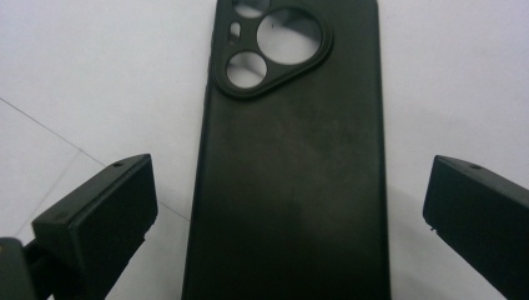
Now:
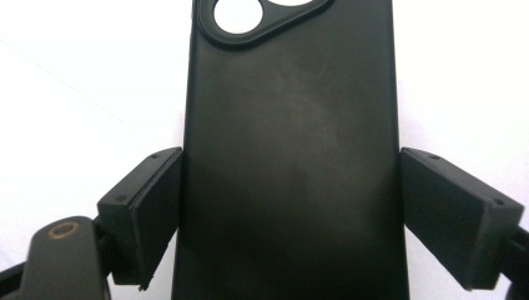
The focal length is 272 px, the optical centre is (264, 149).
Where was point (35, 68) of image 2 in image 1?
out of view
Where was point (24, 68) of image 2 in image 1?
out of view
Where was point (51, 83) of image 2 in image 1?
out of view
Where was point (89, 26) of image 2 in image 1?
out of view
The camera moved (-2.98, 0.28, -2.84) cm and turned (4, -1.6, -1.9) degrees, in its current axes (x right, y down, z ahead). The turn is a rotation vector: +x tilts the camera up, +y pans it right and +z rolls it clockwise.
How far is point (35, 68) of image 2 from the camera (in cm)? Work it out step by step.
Match in image 1: out of view, so can't triangulate
Depth by eye ≈ 18.0 cm
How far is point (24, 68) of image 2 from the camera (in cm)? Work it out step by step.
Match in image 1: out of view, so can't triangulate
Depth by eye ≈ 18.1 cm
